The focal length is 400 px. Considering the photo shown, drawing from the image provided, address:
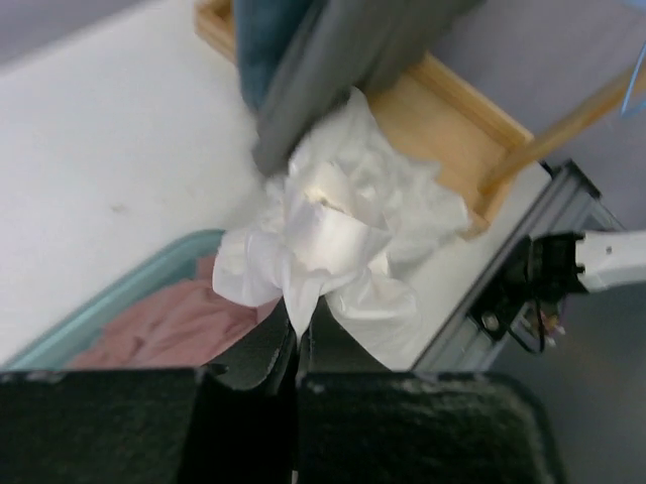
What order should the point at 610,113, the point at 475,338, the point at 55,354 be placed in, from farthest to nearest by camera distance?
1. the point at 610,113
2. the point at 475,338
3. the point at 55,354

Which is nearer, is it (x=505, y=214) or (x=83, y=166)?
(x=83, y=166)

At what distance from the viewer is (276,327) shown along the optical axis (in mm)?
101

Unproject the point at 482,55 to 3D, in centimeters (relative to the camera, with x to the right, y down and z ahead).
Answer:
(31.2, -36.7, 75.6)

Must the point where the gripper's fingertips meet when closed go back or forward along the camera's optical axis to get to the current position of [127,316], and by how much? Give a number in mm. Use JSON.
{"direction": "forward", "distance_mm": 294}

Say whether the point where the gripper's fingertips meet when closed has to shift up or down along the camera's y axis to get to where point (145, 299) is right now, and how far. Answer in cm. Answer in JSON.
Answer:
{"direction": "down", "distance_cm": 4.4}

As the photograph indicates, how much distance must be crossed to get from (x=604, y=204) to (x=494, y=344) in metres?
0.402

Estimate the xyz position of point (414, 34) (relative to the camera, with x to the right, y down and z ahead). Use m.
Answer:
(0.124, -0.281, 0.522)

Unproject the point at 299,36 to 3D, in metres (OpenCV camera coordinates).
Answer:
(-0.025, -0.244, 0.458)

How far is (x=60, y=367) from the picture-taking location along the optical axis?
16.88 inches

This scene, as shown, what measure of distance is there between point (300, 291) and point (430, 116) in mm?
672

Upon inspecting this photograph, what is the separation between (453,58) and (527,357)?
58.6 cm

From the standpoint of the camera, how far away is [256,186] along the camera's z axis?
593 mm

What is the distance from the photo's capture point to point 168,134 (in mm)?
580

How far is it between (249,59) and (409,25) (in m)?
0.201

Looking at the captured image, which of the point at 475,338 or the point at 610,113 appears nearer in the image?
the point at 475,338

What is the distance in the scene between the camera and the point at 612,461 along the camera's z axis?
60.8 centimetres

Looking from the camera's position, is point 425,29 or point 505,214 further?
point 505,214

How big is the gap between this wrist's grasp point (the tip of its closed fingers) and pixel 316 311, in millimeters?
36

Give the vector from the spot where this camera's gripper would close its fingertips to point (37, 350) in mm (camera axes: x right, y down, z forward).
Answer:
(-278, 87, 242)

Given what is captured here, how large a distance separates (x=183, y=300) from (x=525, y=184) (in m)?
0.644

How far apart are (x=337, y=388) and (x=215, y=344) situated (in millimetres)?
372

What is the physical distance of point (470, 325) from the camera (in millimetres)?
618

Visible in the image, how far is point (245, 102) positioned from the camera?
0.590m

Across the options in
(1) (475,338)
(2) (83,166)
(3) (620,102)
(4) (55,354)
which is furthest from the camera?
(1) (475,338)

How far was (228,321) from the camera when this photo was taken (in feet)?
1.282

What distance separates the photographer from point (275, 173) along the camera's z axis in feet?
1.871
